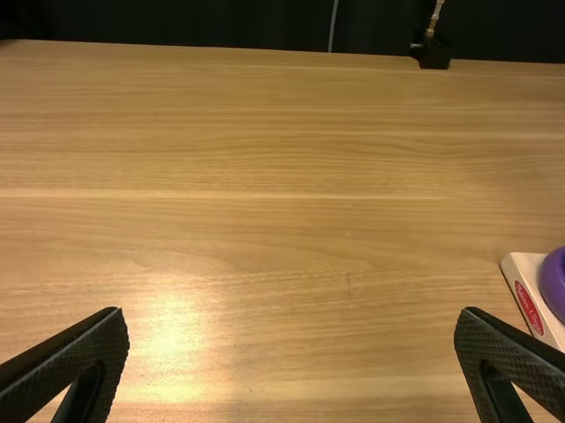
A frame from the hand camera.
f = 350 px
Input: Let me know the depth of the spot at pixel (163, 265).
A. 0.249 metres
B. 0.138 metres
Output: A
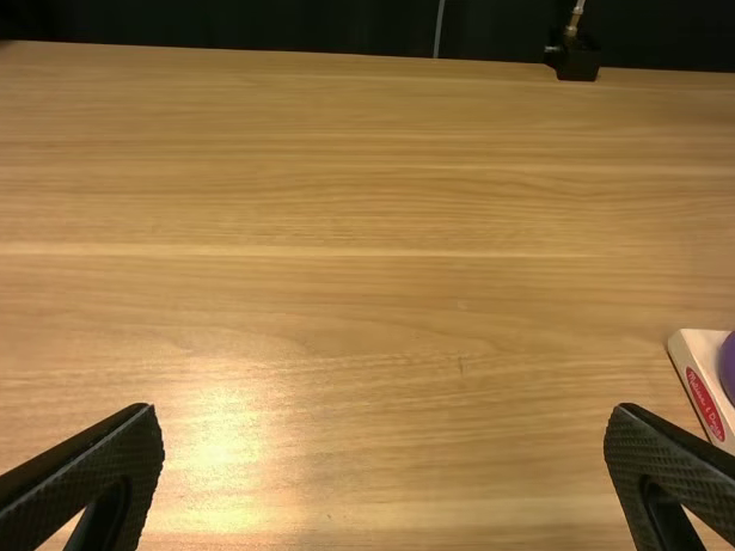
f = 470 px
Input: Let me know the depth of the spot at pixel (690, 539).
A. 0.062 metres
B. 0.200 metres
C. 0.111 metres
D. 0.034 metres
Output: A
